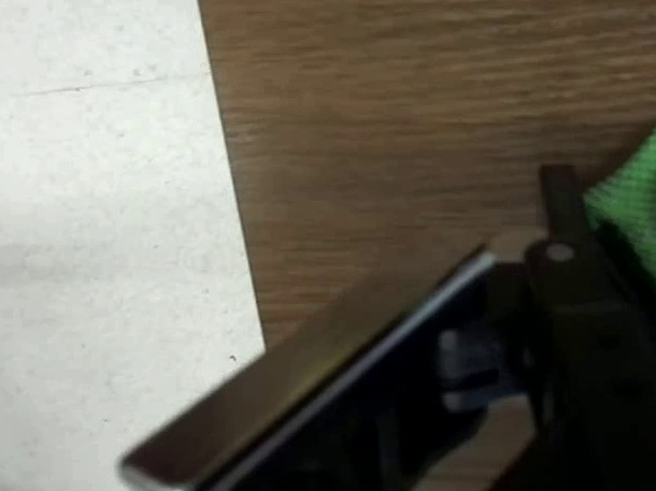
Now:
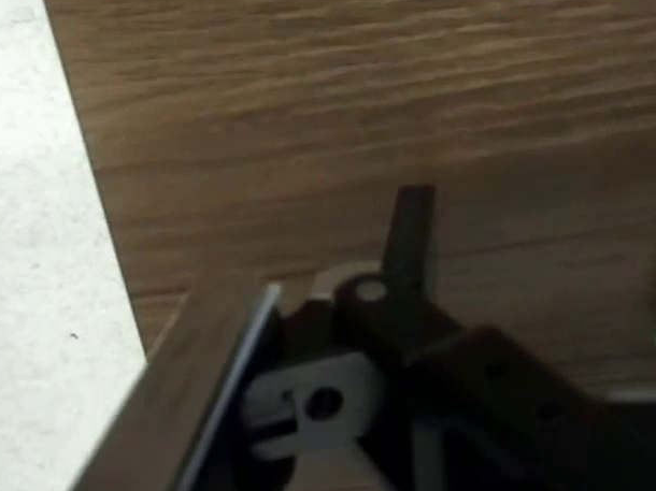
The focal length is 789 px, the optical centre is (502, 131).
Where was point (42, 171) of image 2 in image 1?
[218, 206]
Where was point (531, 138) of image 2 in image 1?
hidden
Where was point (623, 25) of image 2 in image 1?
out of view
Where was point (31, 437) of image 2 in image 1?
hidden
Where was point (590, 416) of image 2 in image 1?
on the gripper
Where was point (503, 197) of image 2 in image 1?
hidden
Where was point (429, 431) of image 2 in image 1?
on the gripper
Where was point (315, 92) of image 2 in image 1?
hidden
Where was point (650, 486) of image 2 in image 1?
on the gripper
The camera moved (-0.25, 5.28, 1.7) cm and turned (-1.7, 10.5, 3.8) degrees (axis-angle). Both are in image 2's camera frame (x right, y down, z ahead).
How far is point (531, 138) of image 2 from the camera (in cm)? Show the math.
Same point in image 1: hidden, so can't triangulate
Depth ≈ 17.6 cm
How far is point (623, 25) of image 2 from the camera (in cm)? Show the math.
Same point in image 1: out of view, so can't triangulate
Depth ≈ 16.9 cm
